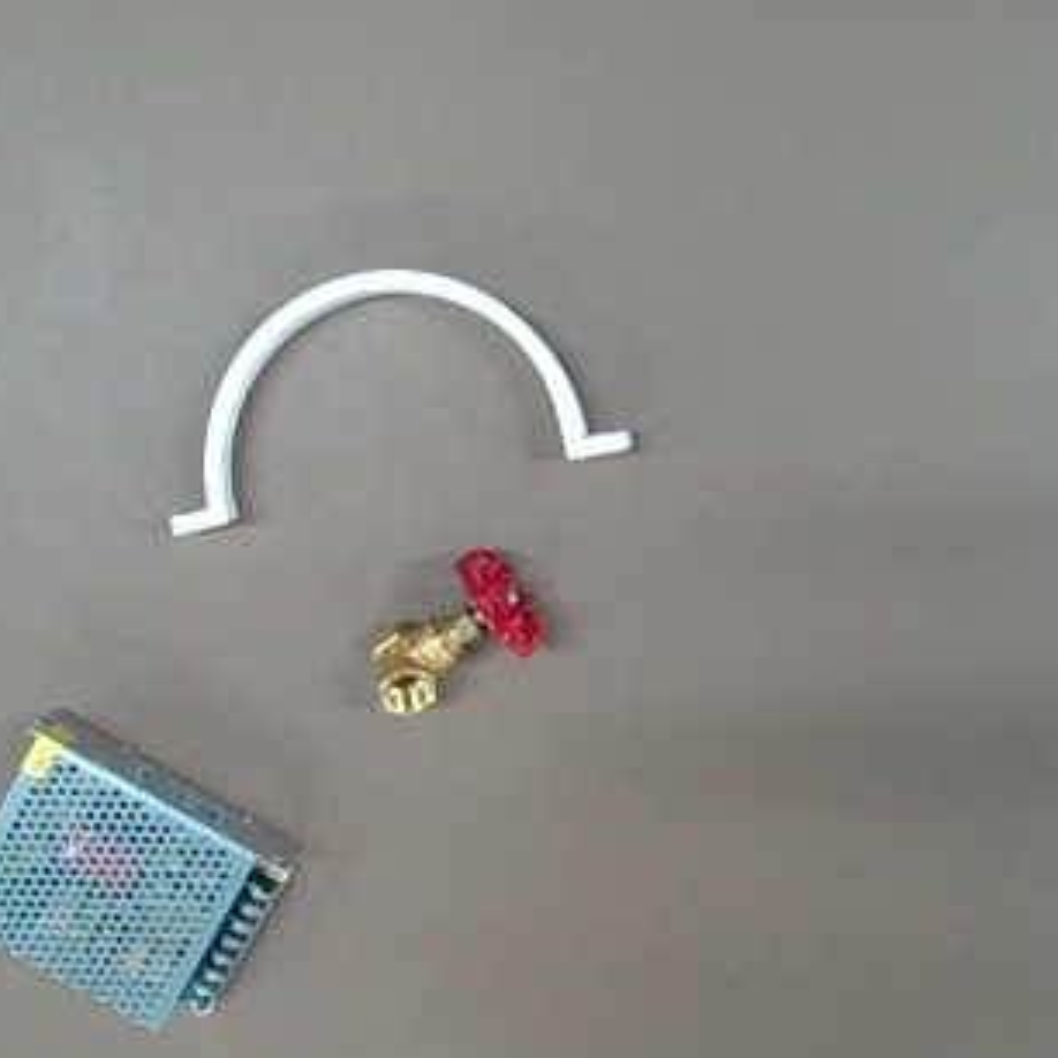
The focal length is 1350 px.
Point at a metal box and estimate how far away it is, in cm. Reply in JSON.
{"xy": [119, 879], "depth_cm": 60.0}
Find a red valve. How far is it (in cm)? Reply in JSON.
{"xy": [503, 606], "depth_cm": 55.6}
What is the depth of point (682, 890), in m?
0.622
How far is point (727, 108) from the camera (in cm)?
55.6
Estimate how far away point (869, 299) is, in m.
0.568
